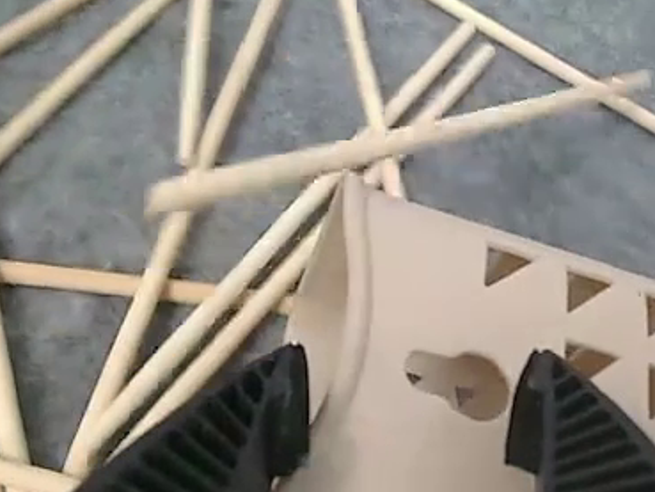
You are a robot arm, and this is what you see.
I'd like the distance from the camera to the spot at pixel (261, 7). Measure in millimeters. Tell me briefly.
The spot at pixel (261, 7) lies at roughly 301mm from the camera.
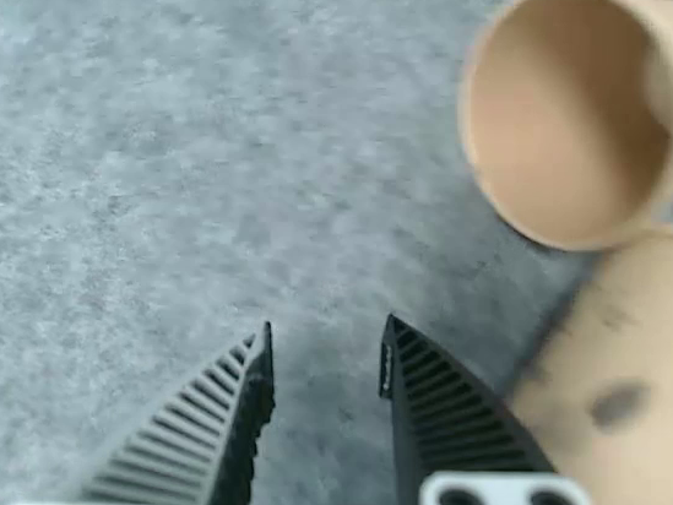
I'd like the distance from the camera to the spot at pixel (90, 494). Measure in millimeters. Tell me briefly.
The spot at pixel (90, 494) lies at roughly 80mm from the camera.
